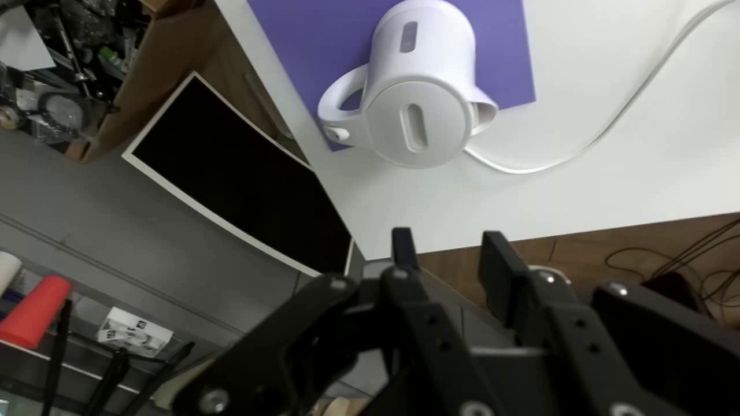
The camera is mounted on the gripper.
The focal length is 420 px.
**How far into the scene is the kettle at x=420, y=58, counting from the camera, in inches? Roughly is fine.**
16

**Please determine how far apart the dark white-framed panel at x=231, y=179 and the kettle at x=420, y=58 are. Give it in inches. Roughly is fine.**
38

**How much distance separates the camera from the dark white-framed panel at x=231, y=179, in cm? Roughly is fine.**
126

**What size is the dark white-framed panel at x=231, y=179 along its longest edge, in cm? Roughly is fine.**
73

